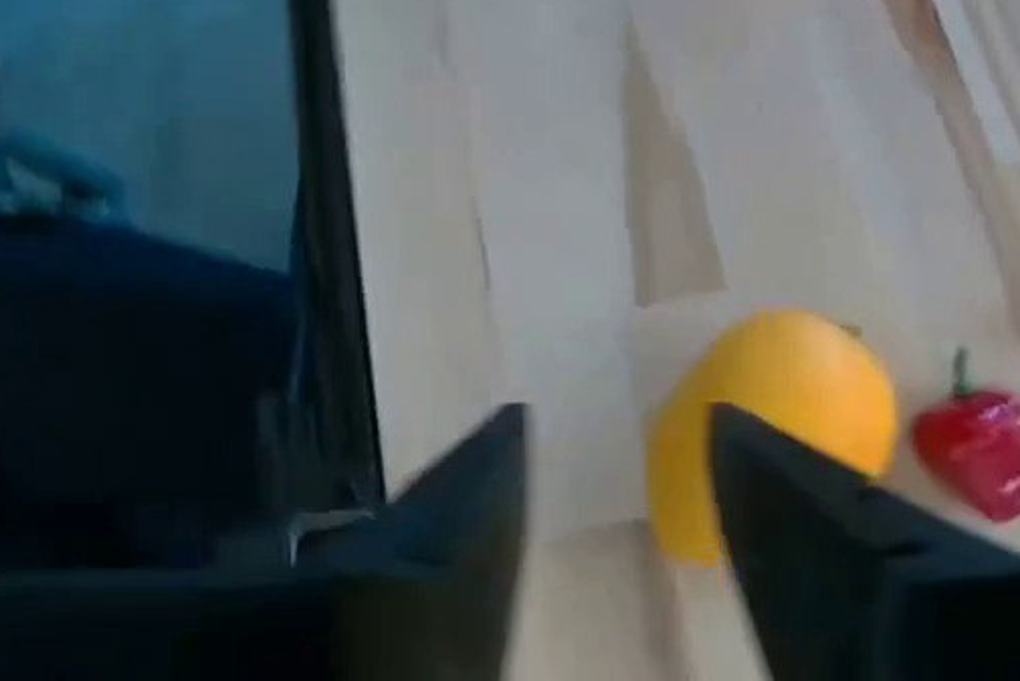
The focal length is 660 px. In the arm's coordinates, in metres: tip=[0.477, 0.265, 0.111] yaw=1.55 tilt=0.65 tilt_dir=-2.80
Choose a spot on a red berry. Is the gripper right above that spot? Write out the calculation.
Red berry: pixel (980, 451)
Spot straight below the gripper: (673, 449)
Gap right in the image ≈ 0.081 m
Gap up in the image ≈ 0.000 m
Image right, in the arm's axes = (cos(yaw), sin(yaw)) = (cos(1.55), sin(1.55)) = (0.021, 1.000)
Image up, in the arm's axes = (-sin(yaw), cos(yaw)) = (-1.000, 0.021)
Move = gap right × image right + gap up × image up = 0.081 × (0.021, 1.000) + 0.000 × (-1.000, 0.021) = (0.002, 0.081) m
Goal = tip + move = (0.477, 0.265) + (0.002, 0.081) = (0.479, 0.346) m
Length of the move = √(0.002² + 0.081²) = 0.081 m
Lined up (within 0.02 m)? 0.081 ≥ 0.02, so no
